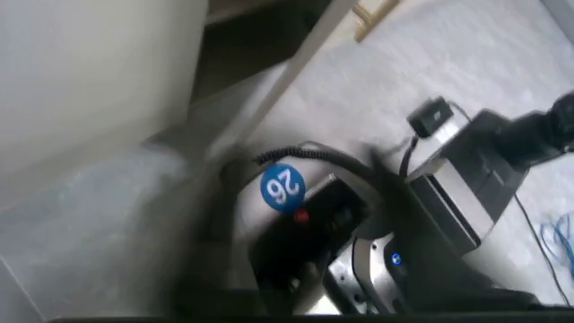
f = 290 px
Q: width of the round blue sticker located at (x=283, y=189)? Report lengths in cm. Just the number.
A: 9.8
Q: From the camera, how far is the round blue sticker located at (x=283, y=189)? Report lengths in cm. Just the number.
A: 57.3
